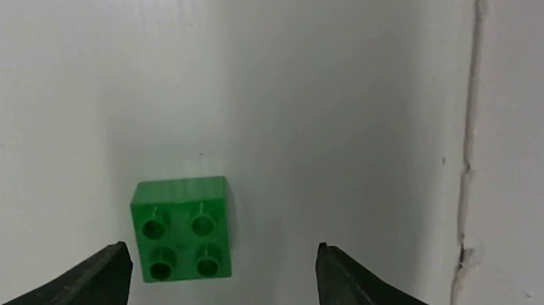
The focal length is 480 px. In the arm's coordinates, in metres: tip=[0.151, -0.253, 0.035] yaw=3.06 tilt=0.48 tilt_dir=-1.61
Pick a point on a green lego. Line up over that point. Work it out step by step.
Green lego: pixel (184, 229)
Where the gripper would land: (224, 232)
Offset right in the image ≈ -0.013 m
Offset up in the image ≈ 0.002 m
Image right, in the arm's axes = (cos(yaw), sin(yaw)) = (cos(3.06), sin(3.06)) = (-0.997, 0.082)
Image up, in the arm's axes = (-sin(yaw), cos(yaw)) = (-0.082, -0.997)
Move = offset right · image right + offset up · image up = -0.013 · (-0.997, 0.082) + 0.002 · (-0.082, -0.997) = (0.013, -0.003) m
New position = tip + move = (0.151, -0.253) + (0.013, -0.003) = (0.164, -0.256) m
Distance to move = √(0.013² + (-0.003)²) = 0.013 m
Already lined up (within 0.02 m)? 0.013 < 0.02, so yes
